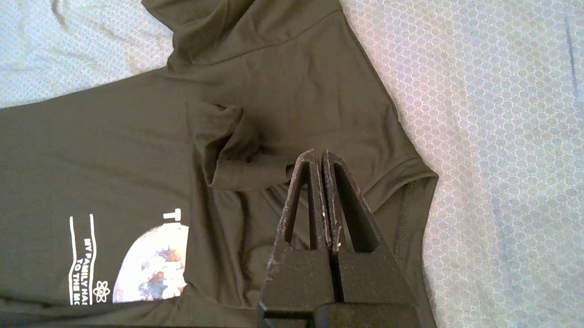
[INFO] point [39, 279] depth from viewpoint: 325 millimeters.
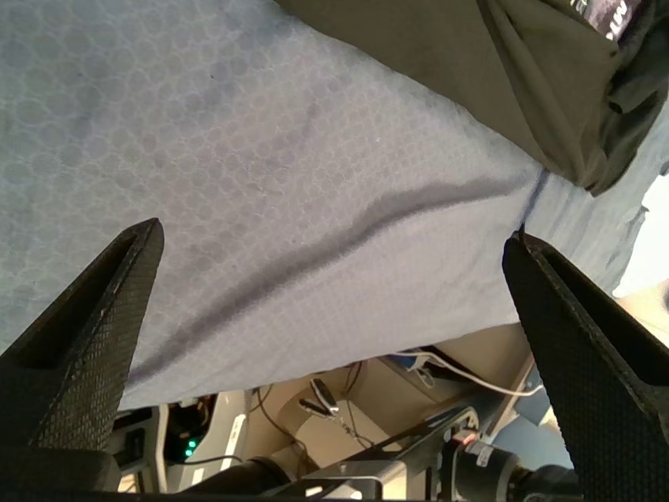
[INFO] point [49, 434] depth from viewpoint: 65 millimeters.
